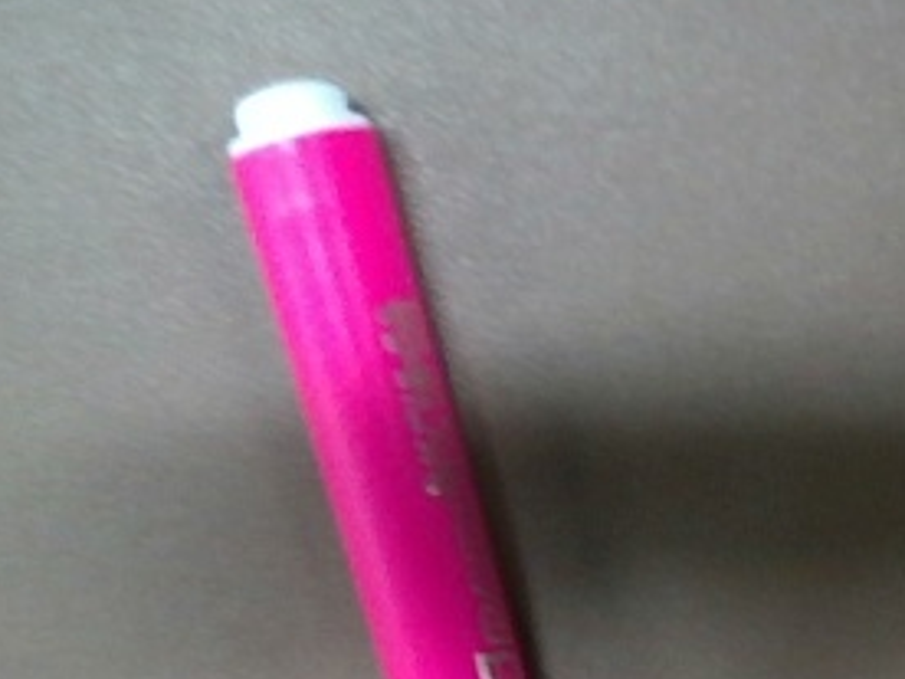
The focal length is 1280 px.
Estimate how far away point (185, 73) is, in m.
0.14
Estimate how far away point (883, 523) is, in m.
0.15
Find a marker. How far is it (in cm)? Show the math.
Location: (306, 152)
Edge pixels: (380, 666), (513, 627)
Span in the image = sqrt((513 - 380)^2 + (666 - 627)^2) = 139 px
Actual span: about 1.5 cm
Depth = focal length * actual span / span in the image = 1280 * 1.5 / 139 = 13.8 cm
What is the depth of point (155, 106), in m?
0.14
